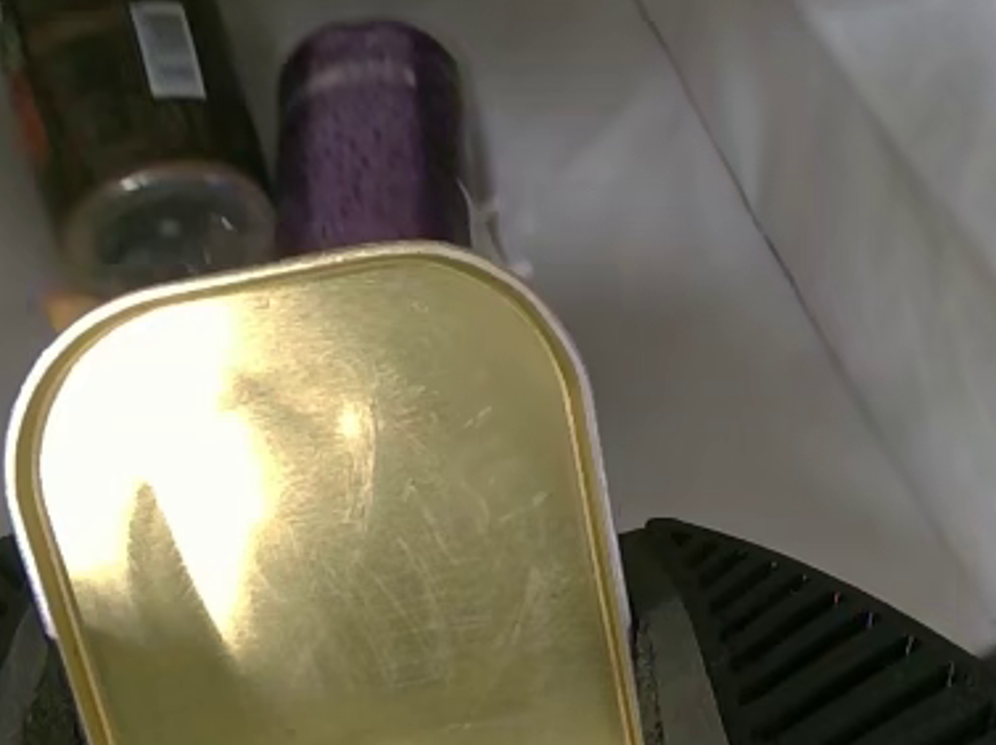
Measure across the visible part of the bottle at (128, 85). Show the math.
True size ~ 6.2 cm
Endpoints: (14, 115), (231, 59)
Size in the image = sqrt((231 - 14)**2 + (115 - 59)**2) = 224 px
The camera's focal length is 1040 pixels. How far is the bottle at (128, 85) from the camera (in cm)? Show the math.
Depth = focal length * true size / size in the image = 1040 * 6.2 / 224 = 28.8 cm
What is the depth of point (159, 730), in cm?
9.8
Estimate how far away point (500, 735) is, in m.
0.10
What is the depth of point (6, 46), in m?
0.29
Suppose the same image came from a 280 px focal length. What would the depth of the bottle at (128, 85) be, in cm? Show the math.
Depth = focal length * true size / size in the image = 280 * 6.2 / 224 = 7.8 cm
